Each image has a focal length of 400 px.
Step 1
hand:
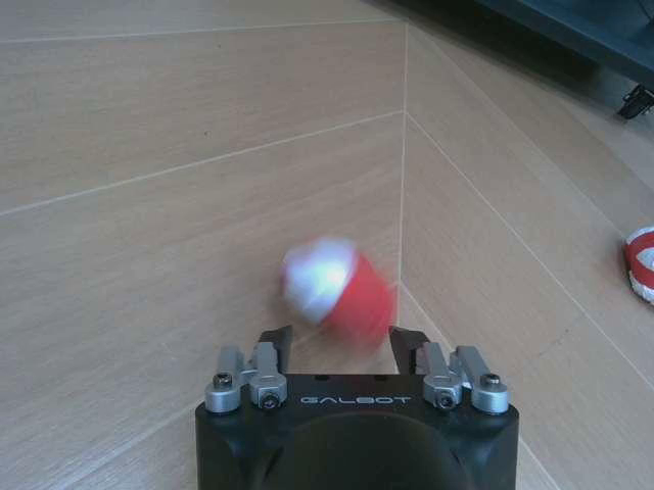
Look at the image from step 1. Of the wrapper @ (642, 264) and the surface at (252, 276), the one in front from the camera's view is the surface at (252, 276).
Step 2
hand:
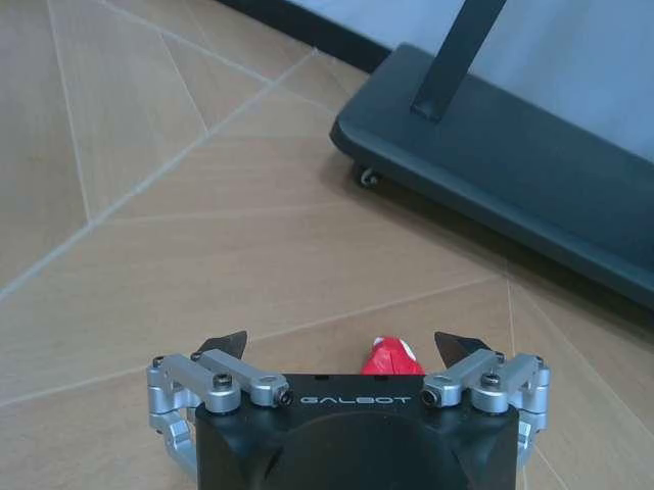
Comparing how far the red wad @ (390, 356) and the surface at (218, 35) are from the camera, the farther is the surface at (218, 35).
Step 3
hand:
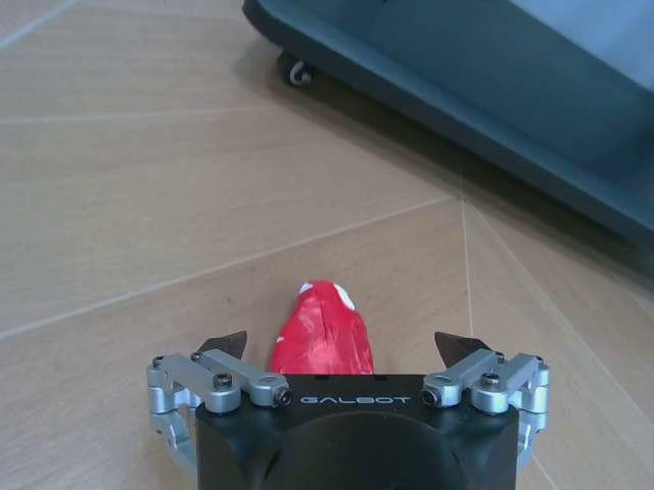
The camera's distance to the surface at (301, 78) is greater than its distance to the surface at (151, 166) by five inches.
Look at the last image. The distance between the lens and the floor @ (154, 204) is ten inches.
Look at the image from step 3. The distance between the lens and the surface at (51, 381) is seven inches.
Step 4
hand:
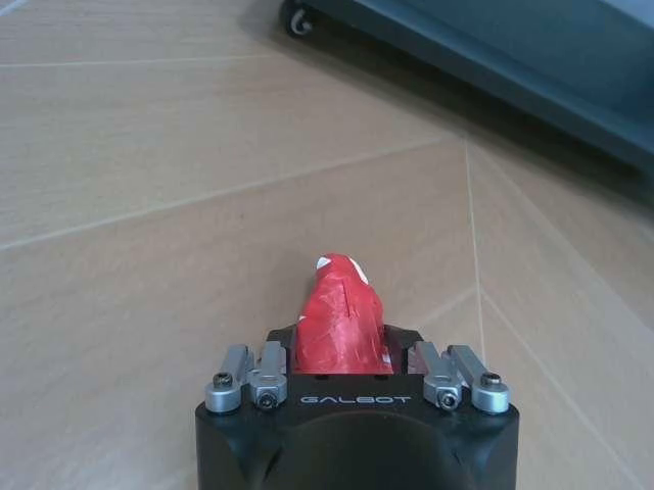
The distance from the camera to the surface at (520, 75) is fourteen inches.
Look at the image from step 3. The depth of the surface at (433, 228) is fourteen inches.
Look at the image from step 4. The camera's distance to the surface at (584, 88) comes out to fifteen inches.
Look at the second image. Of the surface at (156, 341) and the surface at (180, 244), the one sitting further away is the surface at (180, 244).
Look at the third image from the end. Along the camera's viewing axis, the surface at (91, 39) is twenty-one inches out.
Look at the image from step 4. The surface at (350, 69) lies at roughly sixteen inches from the camera.
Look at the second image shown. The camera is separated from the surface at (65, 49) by twenty inches.
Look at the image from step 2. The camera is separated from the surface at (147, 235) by thirteen inches.
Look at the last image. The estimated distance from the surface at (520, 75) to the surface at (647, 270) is nine inches.
